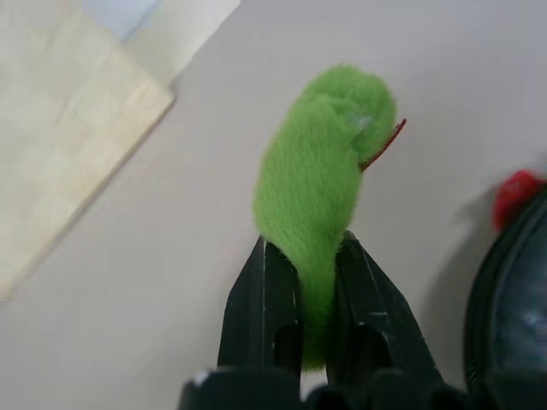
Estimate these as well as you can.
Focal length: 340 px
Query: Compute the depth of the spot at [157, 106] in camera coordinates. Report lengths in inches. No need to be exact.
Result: 11 inches
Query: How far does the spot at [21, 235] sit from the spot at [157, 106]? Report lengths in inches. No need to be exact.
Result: 6 inches
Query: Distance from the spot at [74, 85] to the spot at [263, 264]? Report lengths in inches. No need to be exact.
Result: 10 inches
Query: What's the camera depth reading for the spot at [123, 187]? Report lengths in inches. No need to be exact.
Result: 11 inches
